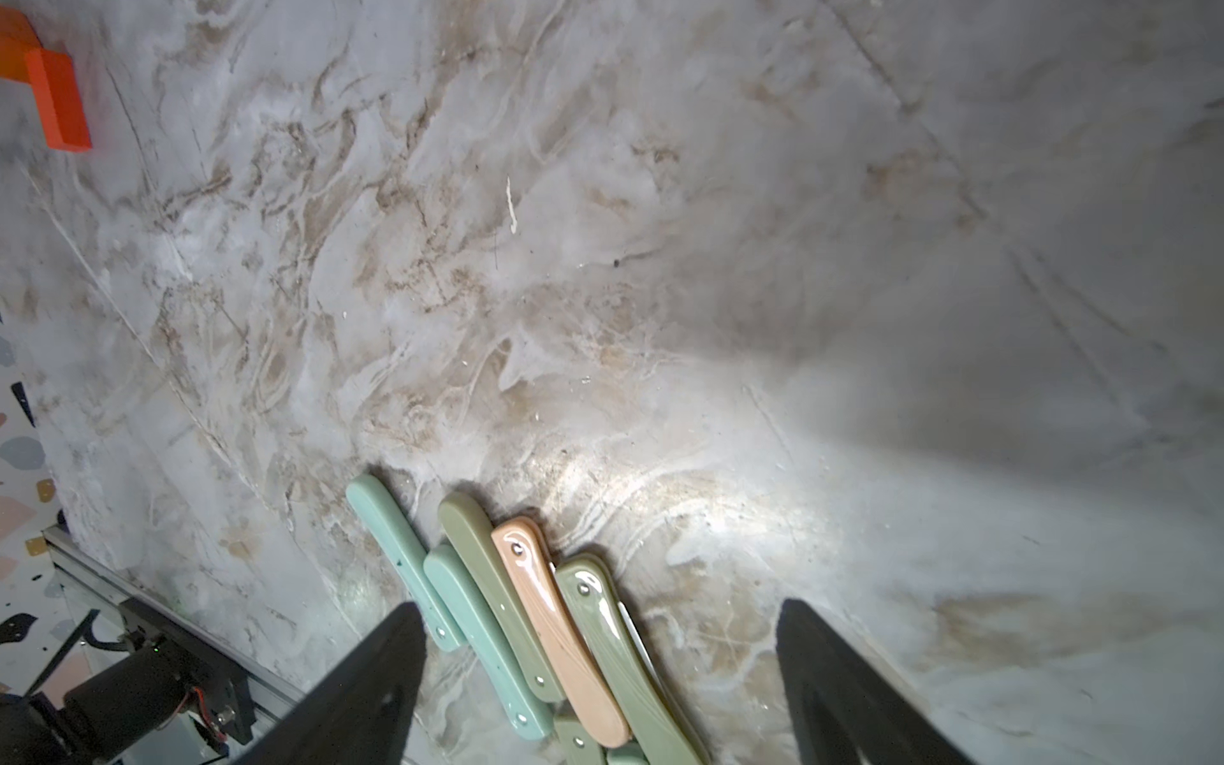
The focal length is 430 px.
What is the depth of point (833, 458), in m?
0.13
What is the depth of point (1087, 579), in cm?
11.3
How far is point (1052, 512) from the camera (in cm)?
11.3
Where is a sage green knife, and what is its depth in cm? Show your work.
Position in the image: (465, 521)
Endpoints: (449, 494), (562, 700)
Apparent size = sqrt((562 - 449)**2 + (700 - 494)**2) = 235 px
Actual size ~ 10.1 cm
Depth = focal length * actual size / apparent size = 430 * 10.1 / 235 = 18.5 cm
